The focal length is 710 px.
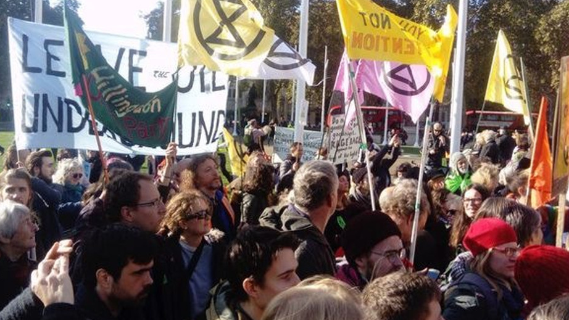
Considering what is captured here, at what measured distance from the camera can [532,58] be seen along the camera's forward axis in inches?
1270

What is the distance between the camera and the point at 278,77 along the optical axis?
8615 millimetres

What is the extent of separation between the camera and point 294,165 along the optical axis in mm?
9757

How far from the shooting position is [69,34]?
19.4 ft

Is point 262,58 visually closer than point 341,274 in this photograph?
No

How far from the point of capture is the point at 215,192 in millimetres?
5270

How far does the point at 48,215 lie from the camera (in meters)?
5.40

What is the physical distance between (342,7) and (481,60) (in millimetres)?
25795

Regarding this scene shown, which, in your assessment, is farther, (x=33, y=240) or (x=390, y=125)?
(x=390, y=125)

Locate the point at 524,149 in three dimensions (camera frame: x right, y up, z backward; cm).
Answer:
(413, 18, -1241)

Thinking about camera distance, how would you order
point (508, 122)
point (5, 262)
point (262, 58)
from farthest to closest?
point (508, 122)
point (262, 58)
point (5, 262)

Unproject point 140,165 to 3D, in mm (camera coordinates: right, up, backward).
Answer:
(-2780, -107, -13636)

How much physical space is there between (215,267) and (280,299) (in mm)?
1829

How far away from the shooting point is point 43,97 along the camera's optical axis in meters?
6.20

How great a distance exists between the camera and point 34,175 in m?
6.75

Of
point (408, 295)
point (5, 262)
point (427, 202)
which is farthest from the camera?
point (427, 202)

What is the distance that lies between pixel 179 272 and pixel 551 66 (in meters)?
30.6

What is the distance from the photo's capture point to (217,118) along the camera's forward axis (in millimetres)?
7417

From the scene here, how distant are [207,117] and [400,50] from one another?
210cm

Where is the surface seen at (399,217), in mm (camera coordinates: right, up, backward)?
(800, -399, -4995)

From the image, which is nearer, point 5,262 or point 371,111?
point 5,262

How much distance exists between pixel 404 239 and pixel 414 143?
40938mm

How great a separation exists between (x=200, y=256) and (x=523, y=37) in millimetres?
29798
